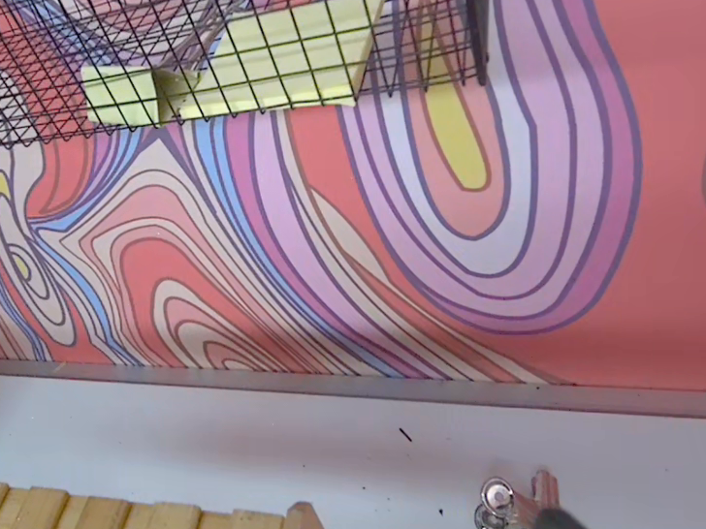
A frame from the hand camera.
Between the spot at pixel (x=147, y=528) and the spot at pixel (x=453, y=347), which is at greater depth? Answer in JSON.
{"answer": "spot at pixel (x=453, y=347)"}
Between the spot at pixel (x=375, y=405) and the spot at pixel (x=657, y=513), which is at greater depth? Answer in JSON.
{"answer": "spot at pixel (x=375, y=405)"}
Between the spot at pixel (x=539, y=456) and the spot at pixel (x=295, y=519), which is at greater depth? Answer in JSON.
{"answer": "spot at pixel (x=539, y=456)"}
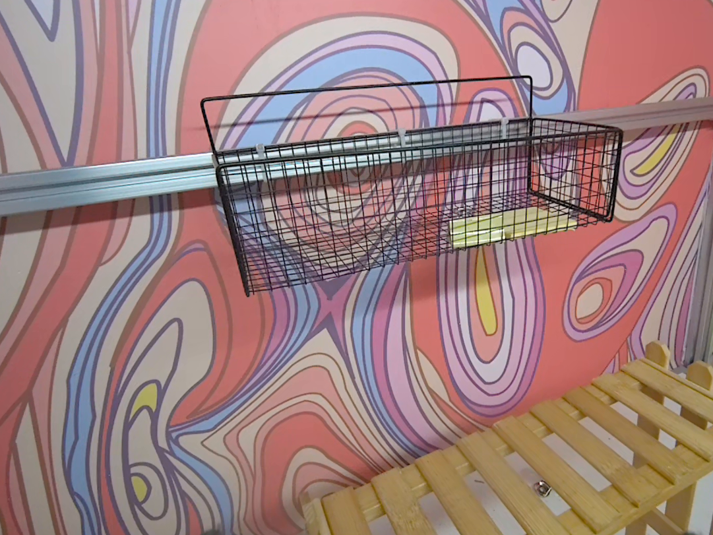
Between the spot at pixel (x=158, y=406) and the spot at pixel (x=421, y=379), which is at greater depth? Answer in JSON.
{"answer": "spot at pixel (x=421, y=379)"}
Between the spot at pixel (x=398, y=264) and the spot at pixel (x=61, y=150), which is at greater depth? Answer in JSON.
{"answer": "spot at pixel (x=398, y=264)"}
Between the spot at pixel (x=640, y=427) and the spot at pixel (x=340, y=77), which is at greater depth? Answer in JSON.
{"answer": "spot at pixel (x=340, y=77)"}
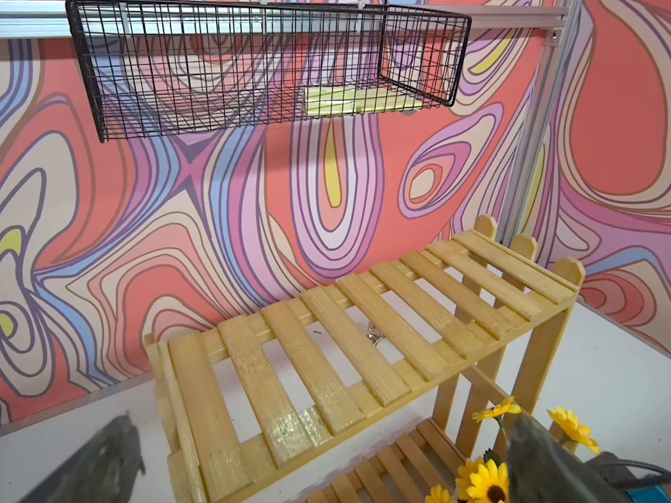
Between the spot at pixel (x=360, y=353) and the spot at pixel (x=362, y=75), which is at greater depth? Answer in JSON.
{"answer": "spot at pixel (x=362, y=75)"}
Between the spot at pixel (x=361, y=395) and the spot at pixel (x=8, y=417), which is at greater depth? Answer in JSON.
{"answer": "spot at pixel (x=8, y=417)"}
Between the spot at pixel (x=475, y=308) and the spot at pixel (x=240, y=463), which is at greater depth? Answer in JSON.
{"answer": "spot at pixel (x=475, y=308)"}
